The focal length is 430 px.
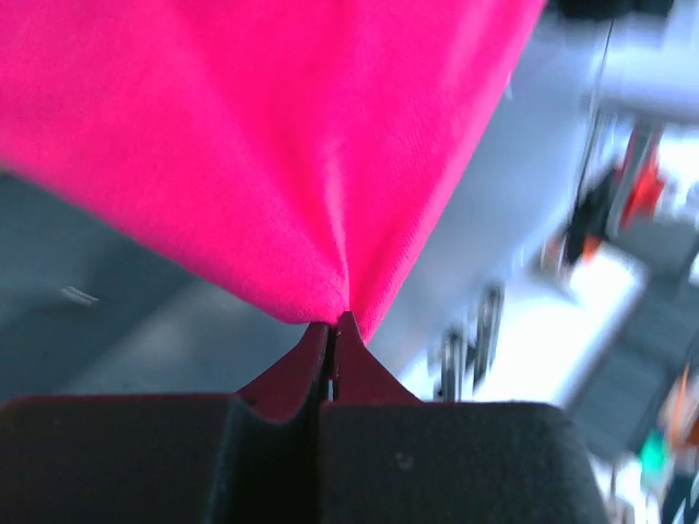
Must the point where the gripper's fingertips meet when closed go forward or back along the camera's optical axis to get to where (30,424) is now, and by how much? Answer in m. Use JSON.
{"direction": "back", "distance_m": 0.117}

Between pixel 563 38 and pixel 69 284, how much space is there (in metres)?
0.580

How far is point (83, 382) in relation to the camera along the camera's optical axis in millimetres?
262

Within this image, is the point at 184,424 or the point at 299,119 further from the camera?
the point at 299,119

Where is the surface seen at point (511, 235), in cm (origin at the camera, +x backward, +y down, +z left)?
(-72.5, -5.6, -27.1)

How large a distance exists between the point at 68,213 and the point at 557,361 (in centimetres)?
166.4

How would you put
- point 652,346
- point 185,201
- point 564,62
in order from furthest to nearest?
point 652,346, point 564,62, point 185,201

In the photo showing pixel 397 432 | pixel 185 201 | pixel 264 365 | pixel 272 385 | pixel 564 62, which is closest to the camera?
pixel 397 432

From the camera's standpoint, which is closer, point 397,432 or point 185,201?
point 397,432

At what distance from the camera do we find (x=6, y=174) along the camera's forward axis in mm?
186

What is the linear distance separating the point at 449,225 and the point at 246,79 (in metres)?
0.378

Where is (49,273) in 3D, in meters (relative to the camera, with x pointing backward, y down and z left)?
(-0.219, 0.003, 0.157)

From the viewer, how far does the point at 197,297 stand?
11.66 inches

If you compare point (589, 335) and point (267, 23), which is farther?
point (589, 335)

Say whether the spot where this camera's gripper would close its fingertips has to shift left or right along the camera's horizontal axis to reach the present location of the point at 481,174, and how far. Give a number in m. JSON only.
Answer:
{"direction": "right", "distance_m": 0.166}

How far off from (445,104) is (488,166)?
337 millimetres

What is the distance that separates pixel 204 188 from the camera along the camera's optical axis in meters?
0.185

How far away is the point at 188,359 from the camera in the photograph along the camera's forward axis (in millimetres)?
318

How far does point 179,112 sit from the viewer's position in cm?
18.7

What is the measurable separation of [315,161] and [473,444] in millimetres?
183

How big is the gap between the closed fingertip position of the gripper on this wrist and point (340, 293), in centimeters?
1.0

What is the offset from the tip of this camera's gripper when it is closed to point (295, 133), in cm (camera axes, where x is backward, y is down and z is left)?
(-5.1, -8.0, 2.1)

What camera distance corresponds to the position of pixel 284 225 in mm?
189

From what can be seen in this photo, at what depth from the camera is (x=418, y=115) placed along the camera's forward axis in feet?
0.717

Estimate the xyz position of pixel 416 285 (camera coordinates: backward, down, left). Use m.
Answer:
(-0.546, 0.022, -0.082)

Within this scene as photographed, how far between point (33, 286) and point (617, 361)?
5.695ft

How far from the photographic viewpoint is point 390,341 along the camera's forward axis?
0.566 meters
